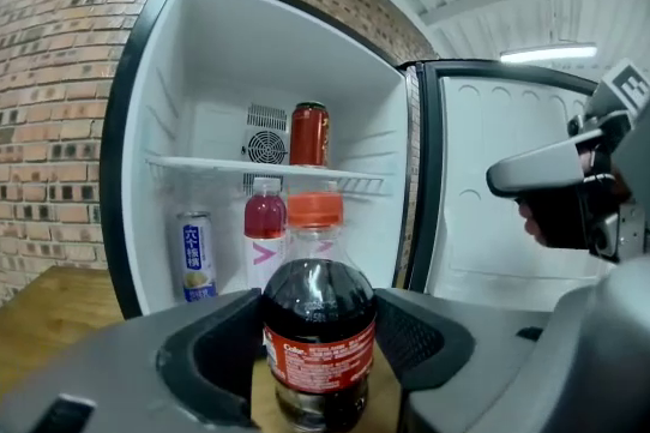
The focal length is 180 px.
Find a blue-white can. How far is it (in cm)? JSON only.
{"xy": [198, 253], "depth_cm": 21.3}
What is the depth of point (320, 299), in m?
0.090
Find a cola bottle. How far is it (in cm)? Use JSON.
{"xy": [318, 346], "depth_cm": 8.1}
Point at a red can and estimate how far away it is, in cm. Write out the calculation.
Position in the image: (311, 133)
Edge pixels: (290, 133), (328, 134)
Span in pixels = √((328 − 290)² + (134 − 133)²) = 38 px
Physical span ≈ 6.3 cm
Depth = focal length × physical span ÷ span in pixels = 180 × 6.3 ÷ 38 = 29.8 cm
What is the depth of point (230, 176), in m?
0.340
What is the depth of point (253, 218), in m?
0.246
